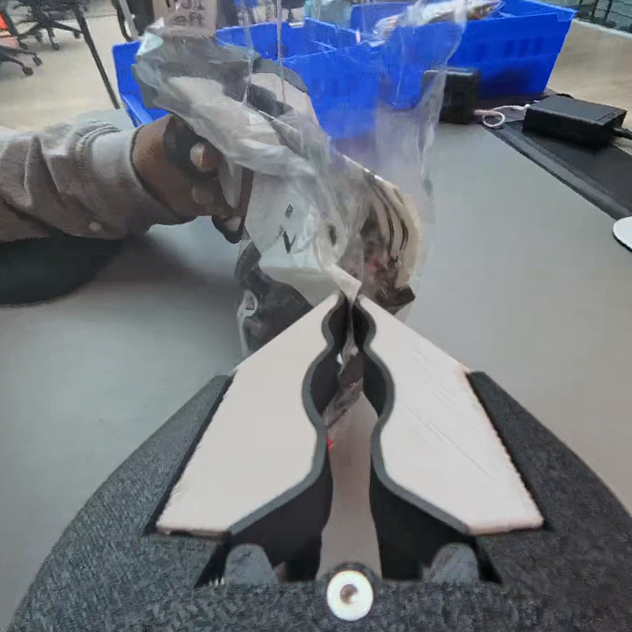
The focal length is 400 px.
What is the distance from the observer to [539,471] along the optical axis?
68 mm

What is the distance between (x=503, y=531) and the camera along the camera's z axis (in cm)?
5.9

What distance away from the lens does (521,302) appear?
0.293 m

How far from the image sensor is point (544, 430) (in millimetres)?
76

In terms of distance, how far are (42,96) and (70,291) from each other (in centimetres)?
397.9

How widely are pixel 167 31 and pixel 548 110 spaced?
515 mm

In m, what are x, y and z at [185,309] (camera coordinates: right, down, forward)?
(-0.100, -0.004, 0.328)

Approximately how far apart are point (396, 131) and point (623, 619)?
0.132 metres

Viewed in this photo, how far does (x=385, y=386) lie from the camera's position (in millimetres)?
94

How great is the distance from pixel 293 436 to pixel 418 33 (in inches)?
4.54

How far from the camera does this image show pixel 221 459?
0.075m

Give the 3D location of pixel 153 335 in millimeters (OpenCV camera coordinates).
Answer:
(-118, 16, 310)

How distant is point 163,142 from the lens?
276 millimetres

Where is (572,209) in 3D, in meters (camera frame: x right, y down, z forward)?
(0.254, -0.104, 0.378)

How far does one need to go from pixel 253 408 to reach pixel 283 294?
82mm

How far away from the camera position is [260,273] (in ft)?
0.553

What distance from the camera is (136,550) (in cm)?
6.2
